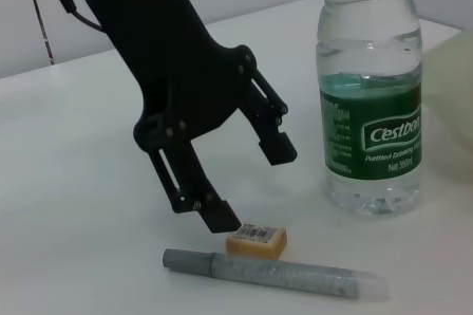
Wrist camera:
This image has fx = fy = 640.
Check whether the width of the grey art knife is under 0.03 m. Reply YES or NO.
YES

The grey art knife, length end to end?
0.132 m

Let me know the depth of the small tan eraser.
0.389 m

